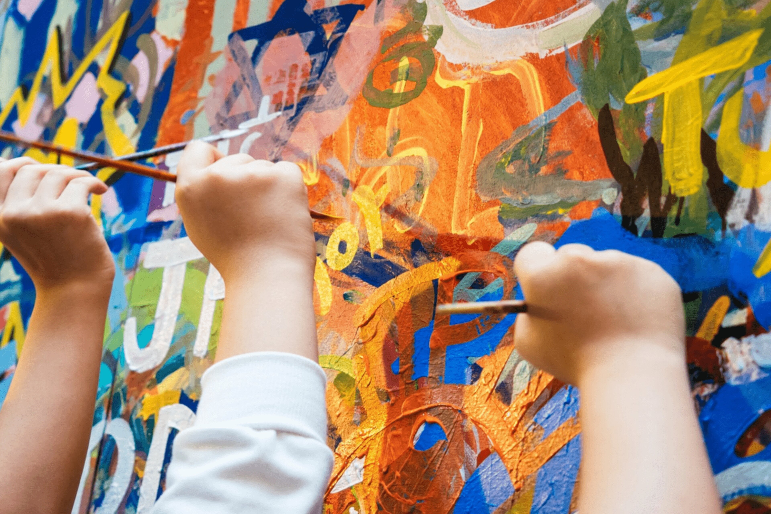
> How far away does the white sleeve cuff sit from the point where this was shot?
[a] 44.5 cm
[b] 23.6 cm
[a] 44.5 cm
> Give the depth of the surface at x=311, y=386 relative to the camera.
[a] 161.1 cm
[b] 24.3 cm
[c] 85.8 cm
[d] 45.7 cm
[d] 45.7 cm
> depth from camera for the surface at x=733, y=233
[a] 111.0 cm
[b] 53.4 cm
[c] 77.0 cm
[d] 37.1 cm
[b] 53.4 cm
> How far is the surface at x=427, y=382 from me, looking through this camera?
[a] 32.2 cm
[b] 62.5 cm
[b] 62.5 cm
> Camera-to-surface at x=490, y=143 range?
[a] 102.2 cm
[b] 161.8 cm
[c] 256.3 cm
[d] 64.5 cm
[d] 64.5 cm
